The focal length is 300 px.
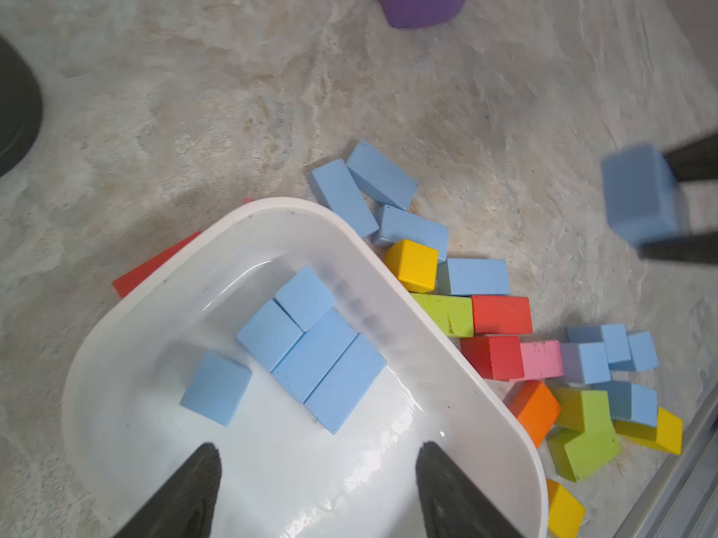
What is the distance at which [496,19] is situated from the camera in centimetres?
36.0

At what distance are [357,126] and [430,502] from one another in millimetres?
251

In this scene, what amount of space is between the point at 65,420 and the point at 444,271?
244mm

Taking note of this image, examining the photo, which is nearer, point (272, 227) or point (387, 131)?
point (272, 227)

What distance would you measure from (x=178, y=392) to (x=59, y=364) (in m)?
0.068

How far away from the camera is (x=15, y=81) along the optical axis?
0.160 metres

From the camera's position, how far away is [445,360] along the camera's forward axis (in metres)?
0.182

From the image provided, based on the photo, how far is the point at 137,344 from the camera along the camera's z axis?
0.469 ft

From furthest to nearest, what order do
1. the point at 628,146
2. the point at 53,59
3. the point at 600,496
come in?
the point at 628,146 → the point at 600,496 → the point at 53,59

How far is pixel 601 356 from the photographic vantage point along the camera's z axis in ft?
0.888

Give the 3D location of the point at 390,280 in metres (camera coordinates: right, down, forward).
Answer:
(0.016, 0.007, 0.169)

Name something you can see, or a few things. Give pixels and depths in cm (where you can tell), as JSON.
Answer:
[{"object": "white plastic tray", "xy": [283, 207], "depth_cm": 15.6}, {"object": "red block", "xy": [148, 269]}]

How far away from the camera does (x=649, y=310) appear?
13.97 inches

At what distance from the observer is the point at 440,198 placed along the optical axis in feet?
0.922

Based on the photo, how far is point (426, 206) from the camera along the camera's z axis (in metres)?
0.273

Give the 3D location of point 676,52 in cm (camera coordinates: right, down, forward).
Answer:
(43.0, -27.8, 49.1)

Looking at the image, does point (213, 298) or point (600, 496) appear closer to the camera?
point (213, 298)

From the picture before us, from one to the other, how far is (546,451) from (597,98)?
373 millimetres
